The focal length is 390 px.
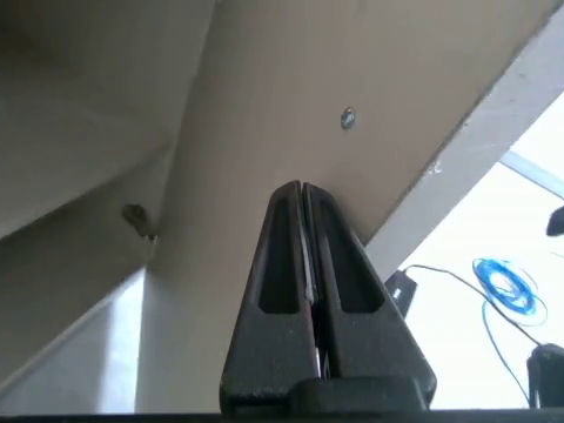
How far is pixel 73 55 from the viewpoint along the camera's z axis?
51.0 cm

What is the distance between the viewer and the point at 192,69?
1.444ft

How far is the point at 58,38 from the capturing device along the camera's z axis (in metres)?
0.51

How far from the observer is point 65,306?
524mm

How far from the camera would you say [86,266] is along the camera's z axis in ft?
1.90

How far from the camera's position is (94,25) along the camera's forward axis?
0.48 m

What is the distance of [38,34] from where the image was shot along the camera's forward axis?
20.39 inches

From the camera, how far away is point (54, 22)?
49.9 cm

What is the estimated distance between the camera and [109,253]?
61.3 centimetres

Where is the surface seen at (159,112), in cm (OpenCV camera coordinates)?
(-16.0, -12.9, 49.4)
